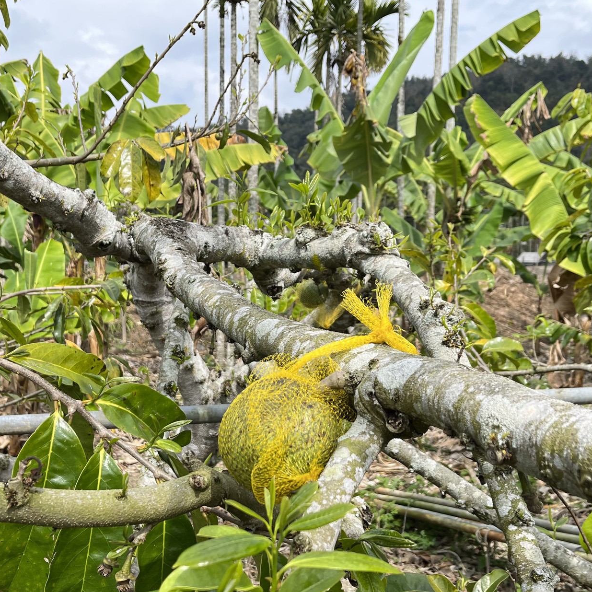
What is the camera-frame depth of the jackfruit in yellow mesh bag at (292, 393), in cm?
83.0
